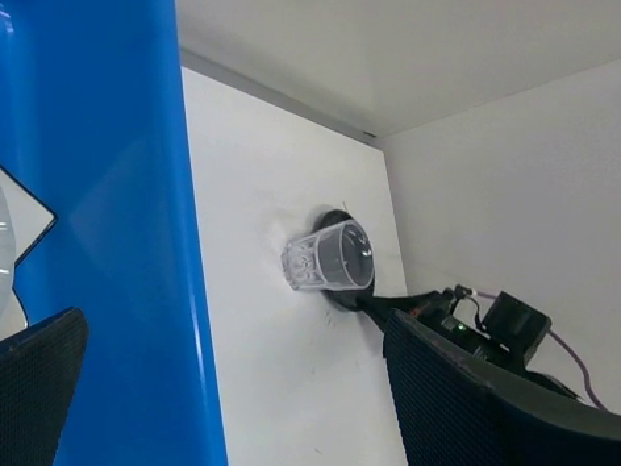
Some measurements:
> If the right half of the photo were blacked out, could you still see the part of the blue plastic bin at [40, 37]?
Yes
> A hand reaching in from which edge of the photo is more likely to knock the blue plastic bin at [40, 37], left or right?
Left
